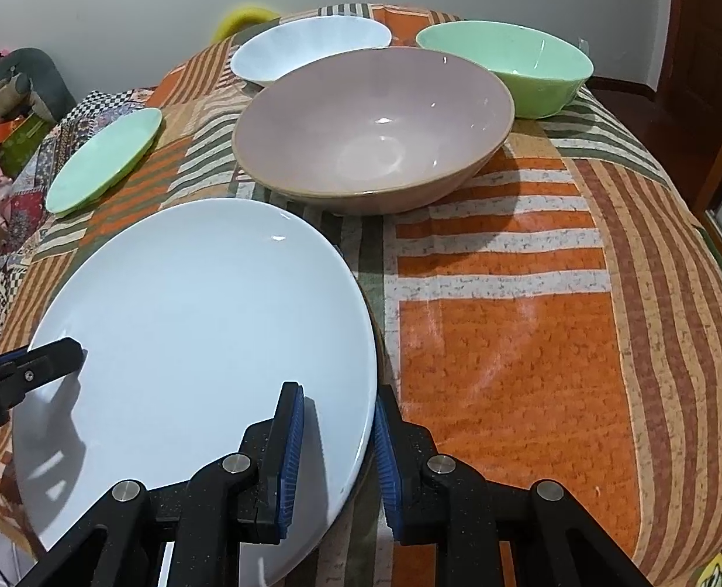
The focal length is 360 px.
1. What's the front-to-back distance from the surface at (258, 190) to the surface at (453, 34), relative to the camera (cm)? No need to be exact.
4 centimeters
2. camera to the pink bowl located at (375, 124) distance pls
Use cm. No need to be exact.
23 centimeters
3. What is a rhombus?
A rhombus is a four-sided shape whose sides are all the same length.
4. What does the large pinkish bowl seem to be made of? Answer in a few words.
glazed ceramic
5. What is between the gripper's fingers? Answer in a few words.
the rim of a white plate
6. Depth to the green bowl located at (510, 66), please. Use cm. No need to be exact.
27 centimeters
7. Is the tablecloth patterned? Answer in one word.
Yes
